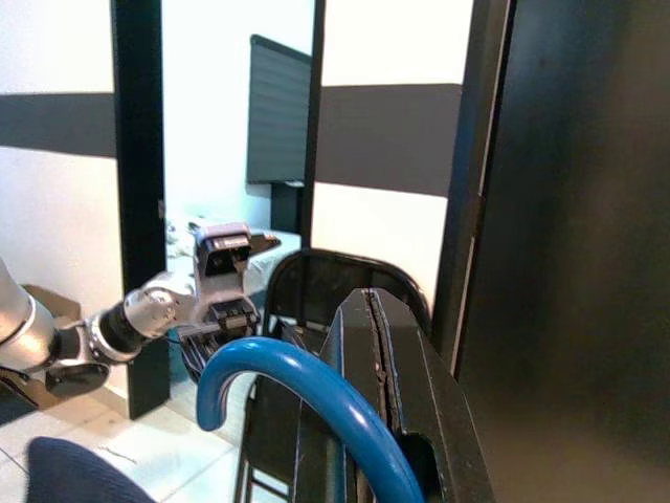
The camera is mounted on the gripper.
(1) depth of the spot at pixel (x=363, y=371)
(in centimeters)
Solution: 7.5 cm.
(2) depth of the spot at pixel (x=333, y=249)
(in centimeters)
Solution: 103.5 cm.
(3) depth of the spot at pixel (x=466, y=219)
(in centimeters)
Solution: 90.1 cm.
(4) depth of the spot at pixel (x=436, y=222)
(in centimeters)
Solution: 93.5 cm.
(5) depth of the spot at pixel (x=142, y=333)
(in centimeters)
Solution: 46.9 cm.
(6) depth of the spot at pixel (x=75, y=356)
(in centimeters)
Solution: 46.8 cm.
